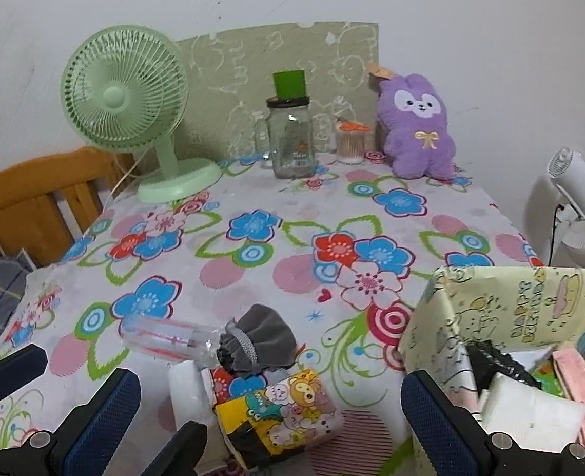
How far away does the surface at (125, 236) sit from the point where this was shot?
About 442 millimetres
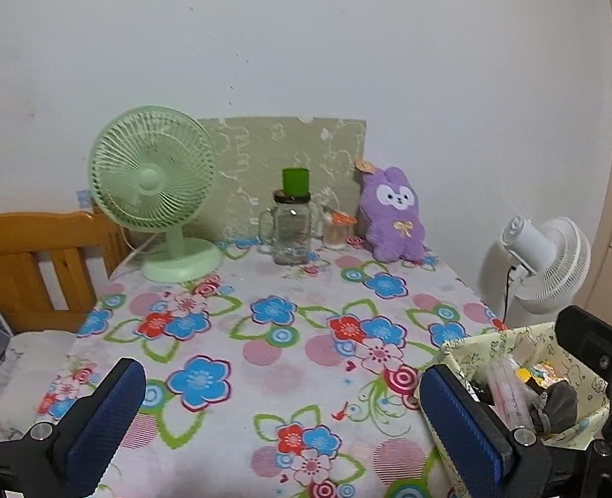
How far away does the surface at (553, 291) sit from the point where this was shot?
About 673 millimetres
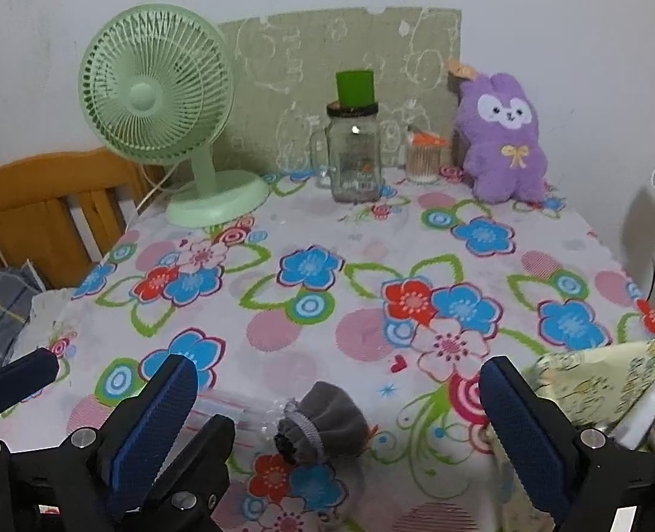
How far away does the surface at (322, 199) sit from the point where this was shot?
About 552 millimetres
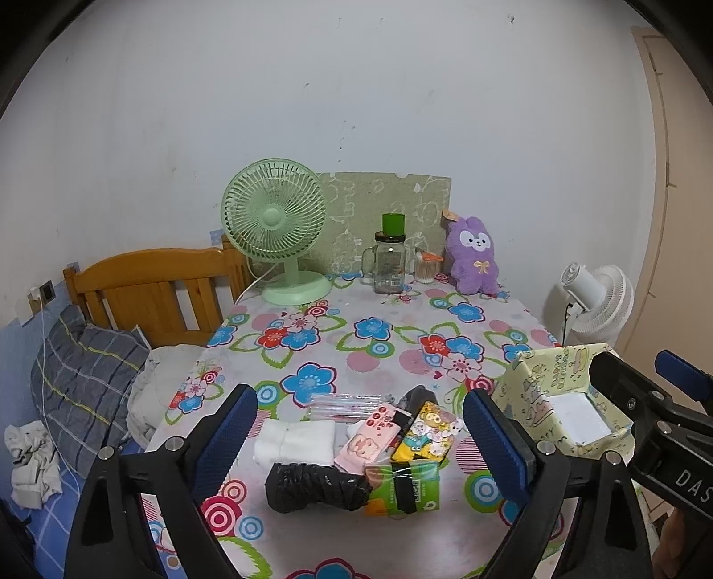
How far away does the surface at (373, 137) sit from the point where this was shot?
About 599 millimetres
